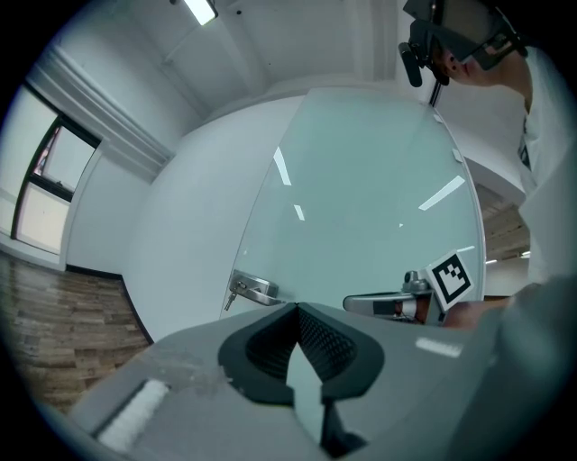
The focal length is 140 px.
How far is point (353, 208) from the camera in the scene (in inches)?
16.49

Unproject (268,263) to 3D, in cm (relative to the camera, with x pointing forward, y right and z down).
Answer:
(44.7, -8.0, 10.4)

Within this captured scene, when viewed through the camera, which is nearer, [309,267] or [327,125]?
[309,267]

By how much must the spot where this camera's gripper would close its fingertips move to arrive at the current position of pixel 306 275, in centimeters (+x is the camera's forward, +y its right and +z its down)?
(29.0, 3.7, 7.9)

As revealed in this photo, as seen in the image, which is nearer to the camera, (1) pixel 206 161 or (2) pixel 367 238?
(2) pixel 367 238

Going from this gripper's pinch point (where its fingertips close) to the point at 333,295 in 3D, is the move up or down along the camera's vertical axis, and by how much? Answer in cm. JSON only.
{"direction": "down", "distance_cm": 12.8}

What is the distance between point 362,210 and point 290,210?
24.4 cm

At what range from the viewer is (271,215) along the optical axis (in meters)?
0.497

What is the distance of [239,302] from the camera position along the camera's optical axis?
43.4cm

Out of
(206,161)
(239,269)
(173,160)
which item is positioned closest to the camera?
(239,269)

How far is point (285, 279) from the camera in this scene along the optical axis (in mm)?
414

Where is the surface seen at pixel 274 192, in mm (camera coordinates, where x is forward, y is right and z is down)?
(525, -70, -161)

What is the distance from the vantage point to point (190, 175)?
3.093 ft

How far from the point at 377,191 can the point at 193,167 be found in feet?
4.420

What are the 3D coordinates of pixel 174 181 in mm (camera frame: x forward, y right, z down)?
(1045, -1155, -503)

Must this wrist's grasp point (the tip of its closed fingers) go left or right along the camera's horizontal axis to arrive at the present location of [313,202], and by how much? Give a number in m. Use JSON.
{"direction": "right", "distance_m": 0.066}

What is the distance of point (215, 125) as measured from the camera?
3.840ft

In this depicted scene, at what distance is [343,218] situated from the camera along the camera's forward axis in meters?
0.419

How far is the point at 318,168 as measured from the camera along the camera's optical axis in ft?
1.644

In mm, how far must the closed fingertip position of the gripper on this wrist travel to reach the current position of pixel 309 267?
304

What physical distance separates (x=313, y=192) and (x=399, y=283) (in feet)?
1.325

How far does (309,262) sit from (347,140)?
1.771ft

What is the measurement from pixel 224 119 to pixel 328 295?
6.130ft

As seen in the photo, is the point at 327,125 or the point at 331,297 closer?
the point at 331,297

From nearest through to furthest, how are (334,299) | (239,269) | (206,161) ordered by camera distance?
(334,299) → (239,269) → (206,161)

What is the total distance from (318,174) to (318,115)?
1.462ft

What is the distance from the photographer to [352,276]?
1.188ft
